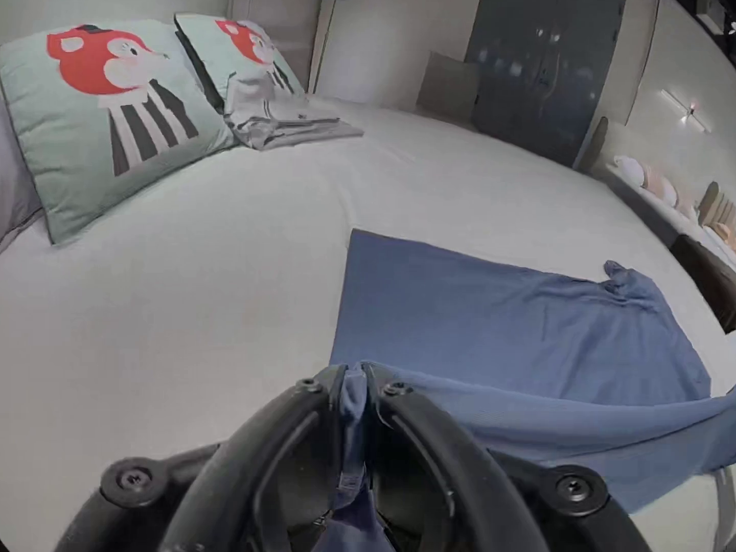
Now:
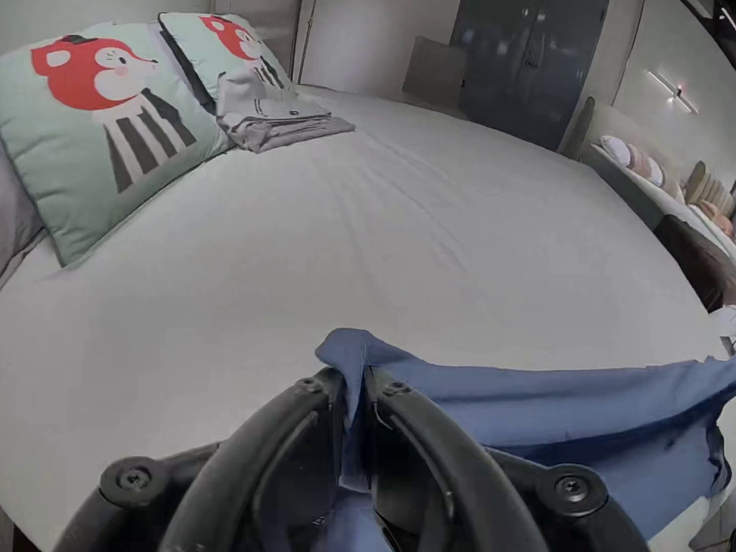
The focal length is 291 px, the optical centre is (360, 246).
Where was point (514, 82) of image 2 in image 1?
[528, 100]
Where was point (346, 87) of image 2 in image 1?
[360, 98]
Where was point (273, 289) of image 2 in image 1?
[259, 280]
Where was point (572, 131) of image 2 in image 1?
[586, 150]
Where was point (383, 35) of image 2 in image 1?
[398, 50]
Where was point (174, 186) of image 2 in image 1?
[173, 176]
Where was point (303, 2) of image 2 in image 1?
[320, 17]
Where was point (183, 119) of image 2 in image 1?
[188, 111]
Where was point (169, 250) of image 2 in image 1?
[159, 236]
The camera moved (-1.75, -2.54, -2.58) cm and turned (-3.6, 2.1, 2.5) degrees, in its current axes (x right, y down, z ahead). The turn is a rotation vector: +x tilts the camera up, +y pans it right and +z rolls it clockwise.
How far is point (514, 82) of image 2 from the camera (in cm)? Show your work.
Match in image 1: (528, 100)
Lens distortion: too large to triangulate
Depth by eye ~ 222.0 cm
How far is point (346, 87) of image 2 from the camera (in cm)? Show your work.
Match in image 1: (360, 98)
Lens distortion: too large to triangulate
Depth by eye ~ 245.8 cm
